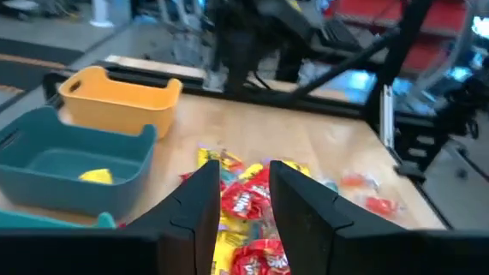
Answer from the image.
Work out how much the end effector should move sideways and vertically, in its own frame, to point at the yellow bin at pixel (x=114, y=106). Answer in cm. left 19.8 cm / down 7.8 cm
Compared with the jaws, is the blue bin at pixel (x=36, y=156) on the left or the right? left
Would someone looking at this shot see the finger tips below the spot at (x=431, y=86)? yes
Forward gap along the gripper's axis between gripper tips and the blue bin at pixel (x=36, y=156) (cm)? 28.9 cm
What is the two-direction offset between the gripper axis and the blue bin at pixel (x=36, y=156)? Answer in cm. left 30.4 cm / down 13.9 cm
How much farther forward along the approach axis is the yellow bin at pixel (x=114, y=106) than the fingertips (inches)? 14.0 in
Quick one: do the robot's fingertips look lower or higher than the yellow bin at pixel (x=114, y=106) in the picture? lower
